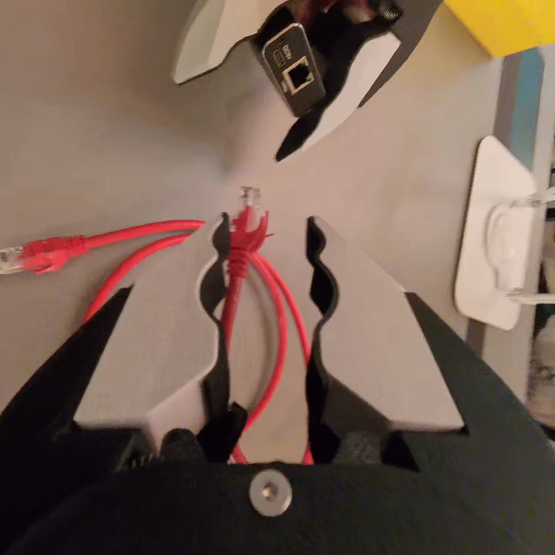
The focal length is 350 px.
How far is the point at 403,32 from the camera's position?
18.0cm

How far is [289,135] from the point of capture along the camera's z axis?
0.211 m

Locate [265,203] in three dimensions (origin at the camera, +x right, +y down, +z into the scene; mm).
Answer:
(-9, -58, 257)

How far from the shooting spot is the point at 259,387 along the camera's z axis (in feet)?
0.874

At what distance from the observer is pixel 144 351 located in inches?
2.98

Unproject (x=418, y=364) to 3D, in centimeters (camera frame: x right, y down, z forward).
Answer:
(3.0, 1.8, 7.6)

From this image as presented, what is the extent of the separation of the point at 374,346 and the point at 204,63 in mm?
142

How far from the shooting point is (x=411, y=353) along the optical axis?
0.078 meters

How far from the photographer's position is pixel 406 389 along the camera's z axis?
0.233 feet

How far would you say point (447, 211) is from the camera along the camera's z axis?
394 mm

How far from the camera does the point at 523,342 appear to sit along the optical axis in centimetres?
51.9

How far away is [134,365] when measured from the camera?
7.3 cm

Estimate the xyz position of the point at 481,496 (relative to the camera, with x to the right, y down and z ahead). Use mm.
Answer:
(31, 33, 56)
